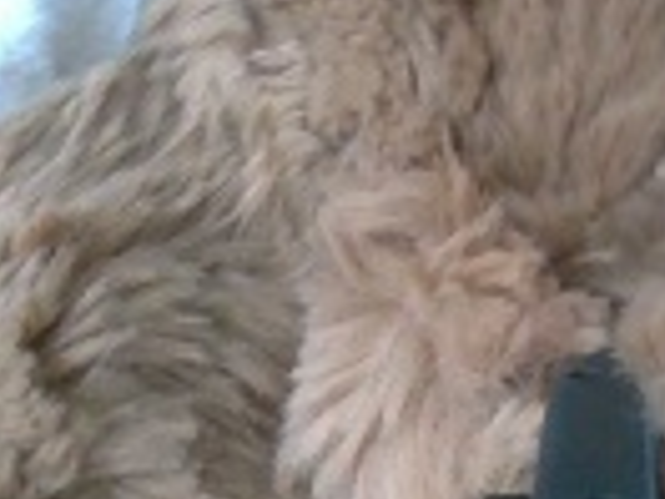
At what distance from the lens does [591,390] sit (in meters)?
0.10

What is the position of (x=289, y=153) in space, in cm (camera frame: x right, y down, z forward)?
(-0.5, -1.2, 14.9)

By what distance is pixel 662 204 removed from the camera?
0.406ft

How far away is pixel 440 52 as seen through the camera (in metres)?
0.14

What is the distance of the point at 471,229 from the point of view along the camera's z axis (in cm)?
12.7

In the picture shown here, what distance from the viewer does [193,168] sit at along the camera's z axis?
0.15 metres

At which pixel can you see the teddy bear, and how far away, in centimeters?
(612,113), 12.6 centimeters

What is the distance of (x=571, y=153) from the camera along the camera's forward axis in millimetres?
128

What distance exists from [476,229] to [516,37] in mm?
24

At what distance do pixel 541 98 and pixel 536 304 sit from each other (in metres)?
0.03

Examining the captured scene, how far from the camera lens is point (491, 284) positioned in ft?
0.40

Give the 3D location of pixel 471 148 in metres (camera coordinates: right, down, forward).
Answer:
(0.017, -0.012, 0.135)

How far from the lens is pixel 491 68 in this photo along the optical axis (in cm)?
13.4
